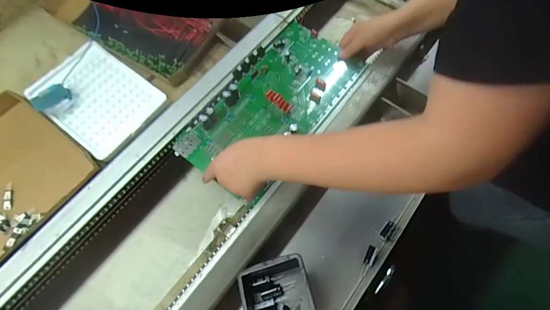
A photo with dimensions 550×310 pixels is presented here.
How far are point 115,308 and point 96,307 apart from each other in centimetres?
3.4

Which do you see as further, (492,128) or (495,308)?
(495,308)

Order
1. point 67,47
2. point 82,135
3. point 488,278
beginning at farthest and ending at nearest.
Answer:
point 488,278 → point 67,47 → point 82,135

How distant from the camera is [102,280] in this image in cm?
55.5

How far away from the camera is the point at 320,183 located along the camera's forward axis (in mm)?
369

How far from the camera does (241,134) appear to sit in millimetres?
544

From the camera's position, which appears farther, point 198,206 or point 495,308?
point 495,308

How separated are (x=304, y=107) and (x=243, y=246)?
0.266 metres

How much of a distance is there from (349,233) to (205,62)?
436 millimetres

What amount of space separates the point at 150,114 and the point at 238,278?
0.322 meters

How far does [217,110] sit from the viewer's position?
0.567 m

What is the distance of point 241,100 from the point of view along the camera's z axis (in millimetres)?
572

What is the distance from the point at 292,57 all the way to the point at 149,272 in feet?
1.584

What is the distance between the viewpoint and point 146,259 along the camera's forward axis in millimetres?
572

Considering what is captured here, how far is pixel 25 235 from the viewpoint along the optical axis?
480mm

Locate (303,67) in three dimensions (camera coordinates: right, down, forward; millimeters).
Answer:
(54, -169, 596)

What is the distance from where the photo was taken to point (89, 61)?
58.2 cm

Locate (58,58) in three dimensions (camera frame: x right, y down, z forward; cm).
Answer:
(-41.3, -18.3, 59.2)

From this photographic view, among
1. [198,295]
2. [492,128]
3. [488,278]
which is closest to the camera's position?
[492,128]

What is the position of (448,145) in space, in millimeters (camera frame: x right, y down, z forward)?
(151, -9, 270)

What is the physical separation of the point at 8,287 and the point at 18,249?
0.054m

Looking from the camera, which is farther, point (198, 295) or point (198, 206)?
point (198, 206)

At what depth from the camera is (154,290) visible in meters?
0.552
